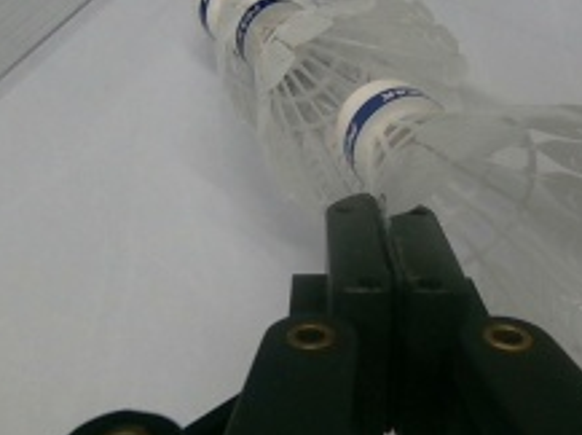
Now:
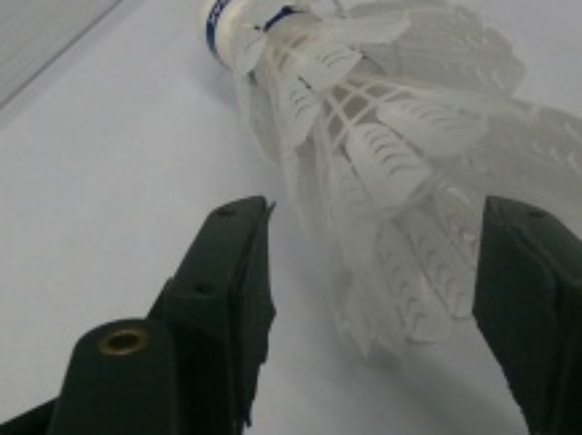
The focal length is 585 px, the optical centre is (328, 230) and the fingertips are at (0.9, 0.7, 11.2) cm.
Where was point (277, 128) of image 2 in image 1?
[257, 97]
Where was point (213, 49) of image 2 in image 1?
[204, 22]
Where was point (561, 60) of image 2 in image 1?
[495, 33]
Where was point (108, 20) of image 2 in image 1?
out of view
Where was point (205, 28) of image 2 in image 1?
[199, 5]
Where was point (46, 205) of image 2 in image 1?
[56, 149]
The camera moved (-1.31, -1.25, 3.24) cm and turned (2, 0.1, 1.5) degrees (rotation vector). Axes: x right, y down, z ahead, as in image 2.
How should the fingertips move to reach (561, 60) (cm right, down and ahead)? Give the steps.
Same point in image 1: (495, 33)
Lens distortion: small
Without the rotation = (495, 33) rotated by (-2, -0.1, -1.5) degrees = (487, 51)
Disparity in x = 487 - 561 = -74 px
Pixels from centre = 487 - 328 = 159 px
Depth = (focal length · move right - pixels from centre · move ahead) / disparity = (585 · (-1.31) - 159 · 3.24) / (-74) = (-766.35 - 515.16) / (-74) = -1281.51 / (-74) = 17.3 cm
Right of the camera = (x - centre x) · depth / focal length = (561 - 328) · 17.3 / 585 = 6.9 cm
Down from the camera = (y - centre y) · depth / focal length = (60 - 230) · 17.3 / 585 = -5.0 cm
Offset = (right, down, depth) - fingertips = (6.9, -5.0, 17.3) - (0.9, 0.7, 11.2) = (6.0, -5.7, 6.1) cm
Is that point where the fingertips would close? no
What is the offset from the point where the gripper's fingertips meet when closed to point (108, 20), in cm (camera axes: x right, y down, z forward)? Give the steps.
Same point in image 1: out of view, so can't triangulate
Estimated depth ≈ 22.6 cm
Right of the camera = (x - centre x) · depth / focal length = (108 - 328) · 22.6 / 585 = -8.5 cm
Down from the camera = (y - centre y) · depth / focal length = (20 - 230) · 22.6 / 585 = -8.1 cm
Offset = (right, down, depth) - fingertips = (-8.5, -8.1, 22.6) - (0.9, 0.7, 11.2) = (-9.4, -8.8, 11.4) cm
Is that point where the fingertips would close? no
